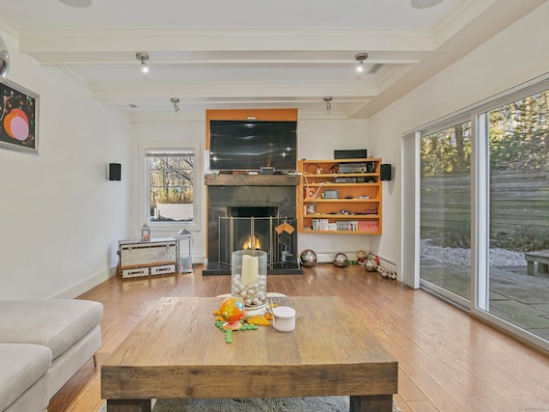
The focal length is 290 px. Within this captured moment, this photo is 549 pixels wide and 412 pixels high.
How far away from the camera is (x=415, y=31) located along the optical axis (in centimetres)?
274

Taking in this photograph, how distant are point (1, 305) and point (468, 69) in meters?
4.35

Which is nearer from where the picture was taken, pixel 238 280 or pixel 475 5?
pixel 238 280

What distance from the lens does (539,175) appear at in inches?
94.1

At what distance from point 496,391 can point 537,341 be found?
86 centimetres

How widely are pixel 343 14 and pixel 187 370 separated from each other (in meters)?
2.86

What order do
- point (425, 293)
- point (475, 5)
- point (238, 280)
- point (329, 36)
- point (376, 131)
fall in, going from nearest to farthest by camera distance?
point (238, 280) < point (475, 5) < point (329, 36) < point (425, 293) < point (376, 131)

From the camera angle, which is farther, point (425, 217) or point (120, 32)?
point (425, 217)

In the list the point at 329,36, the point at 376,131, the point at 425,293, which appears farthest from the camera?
the point at 376,131

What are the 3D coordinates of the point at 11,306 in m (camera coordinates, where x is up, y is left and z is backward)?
(-0.66, 1.73, -1.79)

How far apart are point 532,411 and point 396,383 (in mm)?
1053

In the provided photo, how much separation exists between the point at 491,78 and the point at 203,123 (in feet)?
13.4

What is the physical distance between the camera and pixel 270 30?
2.64 metres

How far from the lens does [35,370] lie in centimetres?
123

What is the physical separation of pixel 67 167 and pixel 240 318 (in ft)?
9.87

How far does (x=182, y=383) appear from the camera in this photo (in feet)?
3.77

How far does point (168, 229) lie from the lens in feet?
16.8

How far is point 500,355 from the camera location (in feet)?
7.22

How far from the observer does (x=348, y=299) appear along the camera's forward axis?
3396 mm

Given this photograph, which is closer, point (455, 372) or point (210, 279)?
point (455, 372)

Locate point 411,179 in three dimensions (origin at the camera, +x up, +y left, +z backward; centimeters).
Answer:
(36, -187, -403)

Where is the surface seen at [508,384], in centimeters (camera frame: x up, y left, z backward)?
(-111, -146, -186)

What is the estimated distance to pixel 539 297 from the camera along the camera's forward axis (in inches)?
96.6
